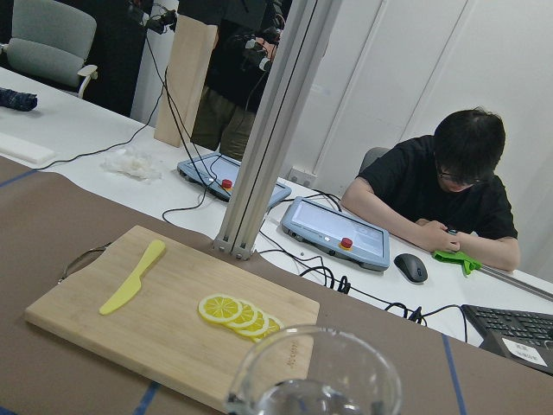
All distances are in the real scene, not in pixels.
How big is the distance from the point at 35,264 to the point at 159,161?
26.85 inches

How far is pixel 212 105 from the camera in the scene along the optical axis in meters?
1.623

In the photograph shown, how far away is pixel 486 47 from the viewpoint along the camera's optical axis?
2.180 m

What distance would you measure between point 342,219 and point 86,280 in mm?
785

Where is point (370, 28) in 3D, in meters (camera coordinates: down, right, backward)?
(-1.007, 0.524, -2.258)

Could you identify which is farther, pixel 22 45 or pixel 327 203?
pixel 22 45

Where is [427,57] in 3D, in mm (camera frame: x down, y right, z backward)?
(-840, 846, -2256)

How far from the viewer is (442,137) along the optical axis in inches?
48.73

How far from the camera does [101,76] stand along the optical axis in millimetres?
2436

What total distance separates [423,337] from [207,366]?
394 millimetres

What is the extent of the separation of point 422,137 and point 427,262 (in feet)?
1.627

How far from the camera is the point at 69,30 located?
228.9cm

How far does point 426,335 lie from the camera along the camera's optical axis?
2.254ft

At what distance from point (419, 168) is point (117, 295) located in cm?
109.6

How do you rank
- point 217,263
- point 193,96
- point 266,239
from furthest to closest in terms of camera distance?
point 193,96 → point 266,239 → point 217,263

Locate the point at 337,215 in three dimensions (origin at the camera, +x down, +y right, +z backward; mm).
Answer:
(28, 177, -1181)

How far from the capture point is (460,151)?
3.933 feet

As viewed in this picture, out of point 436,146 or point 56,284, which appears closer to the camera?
point 56,284

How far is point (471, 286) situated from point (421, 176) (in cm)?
39.2

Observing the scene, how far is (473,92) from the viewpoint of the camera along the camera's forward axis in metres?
2.276

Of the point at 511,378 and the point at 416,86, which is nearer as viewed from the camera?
the point at 511,378

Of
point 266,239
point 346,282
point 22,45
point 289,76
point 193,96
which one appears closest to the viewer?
point 289,76

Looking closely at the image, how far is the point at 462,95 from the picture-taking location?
90.29 inches
